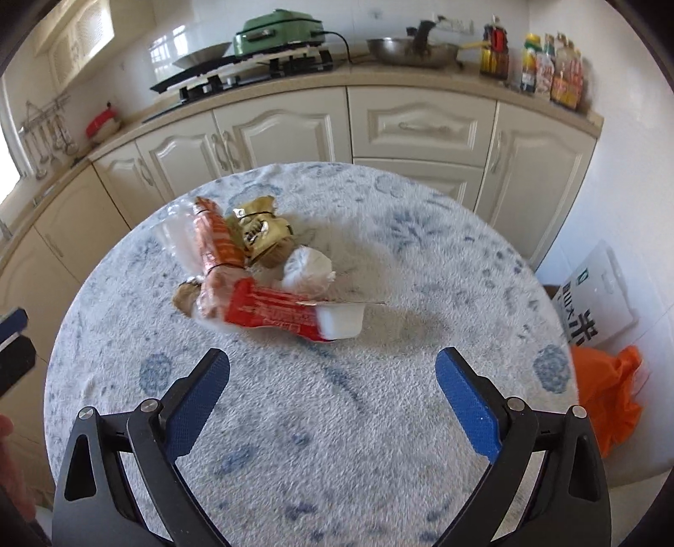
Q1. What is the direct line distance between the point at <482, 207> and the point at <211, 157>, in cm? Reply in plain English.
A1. The distance from the point at <482, 207> to the point at <211, 157> is 89.4 centimeters.

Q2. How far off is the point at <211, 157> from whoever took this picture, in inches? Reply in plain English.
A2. The range from the camera to the point at <211, 157> is 28.5 inches.

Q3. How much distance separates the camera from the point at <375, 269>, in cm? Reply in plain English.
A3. From where the picture was taken, the point at <375, 269> is about 20.2 centimeters away.

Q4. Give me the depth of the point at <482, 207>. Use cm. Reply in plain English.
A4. The z-distance from the camera to the point at <482, 207> is 71.3 centimeters.

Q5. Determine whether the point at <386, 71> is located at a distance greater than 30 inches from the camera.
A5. No

